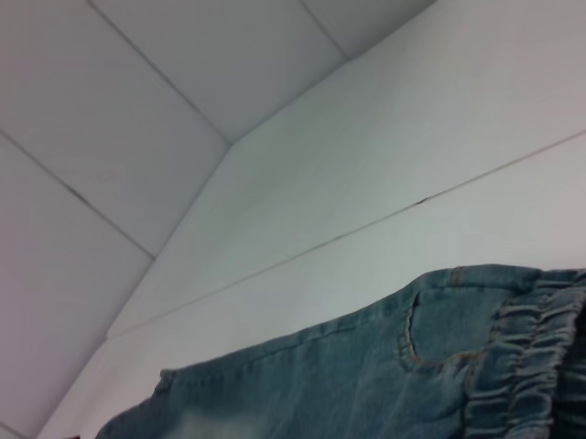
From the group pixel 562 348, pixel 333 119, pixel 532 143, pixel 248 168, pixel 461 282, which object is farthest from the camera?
pixel 248 168

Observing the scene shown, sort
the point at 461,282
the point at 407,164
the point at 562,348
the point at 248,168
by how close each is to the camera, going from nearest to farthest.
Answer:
the point at 562,348 → the point at 461,282 → the point at 407,164 → the point at 248,168

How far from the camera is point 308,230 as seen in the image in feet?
2.238

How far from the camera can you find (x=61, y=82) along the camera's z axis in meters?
1.098

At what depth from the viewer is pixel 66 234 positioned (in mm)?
1031

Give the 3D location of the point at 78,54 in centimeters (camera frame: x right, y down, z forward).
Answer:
(-44.6, -34.0, 113.7)

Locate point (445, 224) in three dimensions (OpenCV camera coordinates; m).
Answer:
(0.127, 0.003, 0.478)

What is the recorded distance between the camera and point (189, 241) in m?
1.052

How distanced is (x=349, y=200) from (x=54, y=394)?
2.105 feet

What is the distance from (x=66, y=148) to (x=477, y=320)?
0.966 metres

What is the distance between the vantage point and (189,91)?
1287mm

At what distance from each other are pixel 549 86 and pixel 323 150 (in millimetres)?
391

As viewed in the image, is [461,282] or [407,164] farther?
[407,164]

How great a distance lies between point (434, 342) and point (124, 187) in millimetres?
936

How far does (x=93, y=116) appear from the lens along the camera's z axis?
3.702ft

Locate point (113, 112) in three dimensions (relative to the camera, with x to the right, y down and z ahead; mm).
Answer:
(-383, -226, 1162)

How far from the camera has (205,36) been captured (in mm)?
1175

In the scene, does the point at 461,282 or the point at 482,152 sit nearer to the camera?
the point at 461,282

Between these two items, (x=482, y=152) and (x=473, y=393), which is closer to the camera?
(x=473, y=393)

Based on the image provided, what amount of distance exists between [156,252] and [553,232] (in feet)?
2.961

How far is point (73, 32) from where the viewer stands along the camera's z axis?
1.142m

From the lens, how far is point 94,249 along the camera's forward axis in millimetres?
1061

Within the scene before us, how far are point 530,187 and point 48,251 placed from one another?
2.791 feet
